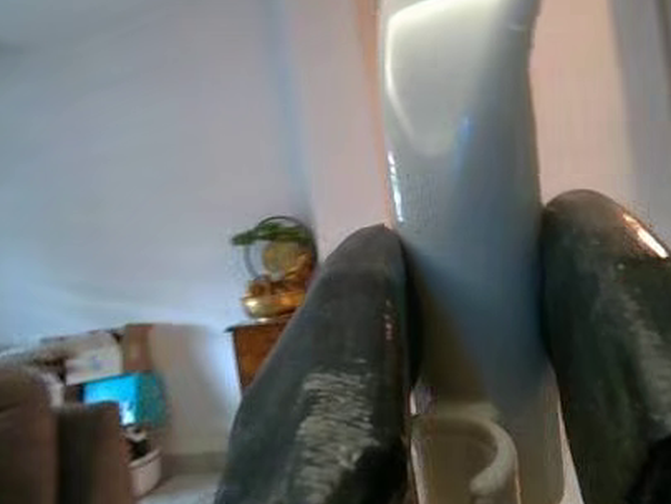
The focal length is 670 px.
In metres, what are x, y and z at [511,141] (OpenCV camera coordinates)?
(0.023, -0.015, 0.087)

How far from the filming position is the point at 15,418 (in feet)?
2.990

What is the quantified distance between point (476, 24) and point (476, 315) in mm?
38

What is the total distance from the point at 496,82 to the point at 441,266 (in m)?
0.026

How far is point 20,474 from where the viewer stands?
0.893 m

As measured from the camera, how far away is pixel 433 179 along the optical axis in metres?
0.089

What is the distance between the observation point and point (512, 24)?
86 millimetres

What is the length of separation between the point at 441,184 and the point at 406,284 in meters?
0.014

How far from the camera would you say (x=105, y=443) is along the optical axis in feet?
3.286

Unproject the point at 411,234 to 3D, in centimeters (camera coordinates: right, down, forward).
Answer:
(1.0, -0.2, 8.8)

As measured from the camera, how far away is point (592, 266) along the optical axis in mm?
69

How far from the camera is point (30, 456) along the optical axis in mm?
909

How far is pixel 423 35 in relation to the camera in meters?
0.089

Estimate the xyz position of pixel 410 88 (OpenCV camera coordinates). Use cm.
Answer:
(1.0, -2.2, 8.9)

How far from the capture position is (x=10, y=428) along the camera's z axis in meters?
0.904
